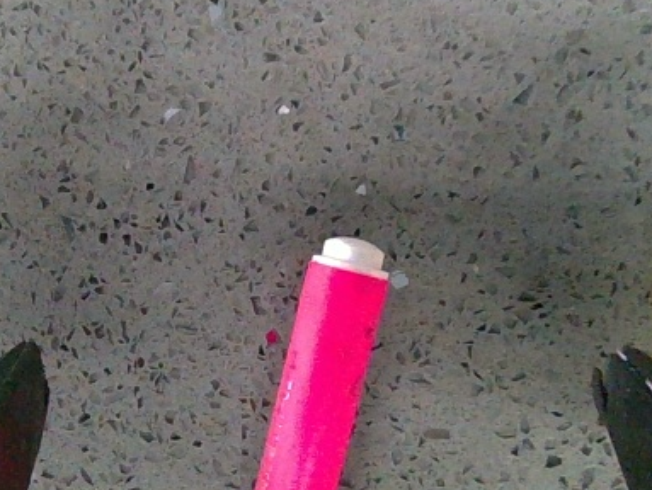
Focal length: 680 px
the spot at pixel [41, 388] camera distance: 3.8 in
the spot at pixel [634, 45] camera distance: 5.4 in
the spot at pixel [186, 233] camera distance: 5.6 in
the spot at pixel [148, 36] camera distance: 5.7 in
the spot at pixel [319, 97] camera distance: 5.6 in
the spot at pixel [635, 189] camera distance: 5.3 in
